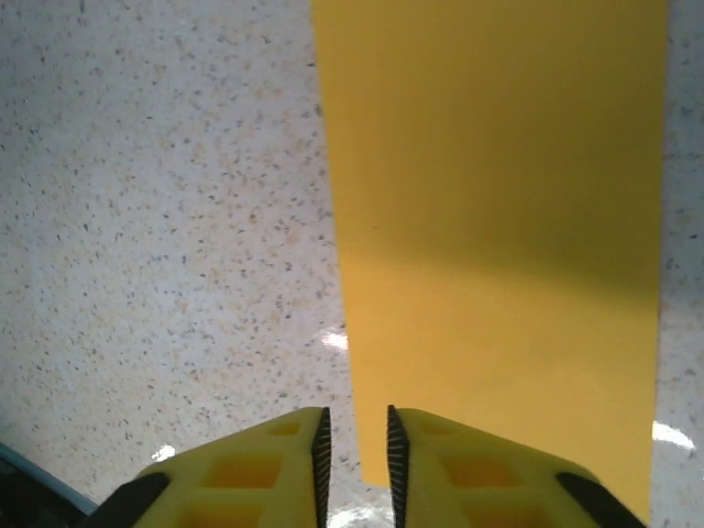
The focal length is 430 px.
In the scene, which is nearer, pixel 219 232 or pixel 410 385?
pixel 410 385

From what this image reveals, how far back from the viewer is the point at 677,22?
10.5 centimetres

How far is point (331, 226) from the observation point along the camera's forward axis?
0.529 feet

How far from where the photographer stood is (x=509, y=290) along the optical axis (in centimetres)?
13.7

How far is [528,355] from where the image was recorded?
0.454ft

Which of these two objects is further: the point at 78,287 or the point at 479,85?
the point at 78,287

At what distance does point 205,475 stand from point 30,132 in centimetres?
25.5

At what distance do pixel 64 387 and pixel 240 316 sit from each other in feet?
0.559

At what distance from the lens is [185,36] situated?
0.569 feet

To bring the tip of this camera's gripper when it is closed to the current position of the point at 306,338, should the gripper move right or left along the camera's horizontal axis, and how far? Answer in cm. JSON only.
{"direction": "left", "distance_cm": 2.1}

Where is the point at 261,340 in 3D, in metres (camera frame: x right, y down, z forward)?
(-0.041, 0.032, 0.190)

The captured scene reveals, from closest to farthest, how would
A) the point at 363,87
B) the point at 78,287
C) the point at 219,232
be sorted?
the point at 363,87
the point at 219,232
the point at 78,287

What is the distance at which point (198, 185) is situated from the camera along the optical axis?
7.35 inches

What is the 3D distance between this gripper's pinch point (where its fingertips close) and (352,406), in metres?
0.084

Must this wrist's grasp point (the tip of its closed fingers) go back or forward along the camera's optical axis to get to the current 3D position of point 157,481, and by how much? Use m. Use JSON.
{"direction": "back", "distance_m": 0.032}

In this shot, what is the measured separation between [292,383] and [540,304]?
0.353ft

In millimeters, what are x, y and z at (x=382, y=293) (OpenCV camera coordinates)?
(10, 9, 158)

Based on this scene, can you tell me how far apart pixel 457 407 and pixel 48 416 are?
28.9 cm

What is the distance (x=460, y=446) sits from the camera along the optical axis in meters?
0.071

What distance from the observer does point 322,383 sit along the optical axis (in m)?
0.179

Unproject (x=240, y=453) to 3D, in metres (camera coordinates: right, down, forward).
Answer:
(-0.018, 0.030, 0.070)

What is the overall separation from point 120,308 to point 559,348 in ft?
0.701

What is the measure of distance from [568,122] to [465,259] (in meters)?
0.049

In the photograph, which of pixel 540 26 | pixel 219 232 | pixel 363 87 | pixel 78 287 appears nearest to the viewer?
pixel 540 26

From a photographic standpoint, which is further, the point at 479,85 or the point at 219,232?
the point at 219,232

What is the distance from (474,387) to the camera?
0.488ft

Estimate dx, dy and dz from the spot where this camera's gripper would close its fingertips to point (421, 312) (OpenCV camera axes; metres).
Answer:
(0.023, -0.019, 0.059)
